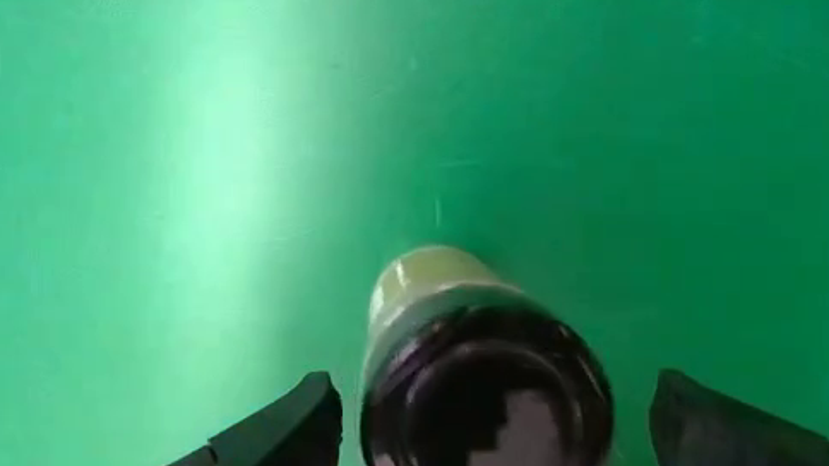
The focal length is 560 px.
- How long is a straight line from the fingertips to the dark-lidded spice jar located at x=485, y=417?
- 0.017 metres
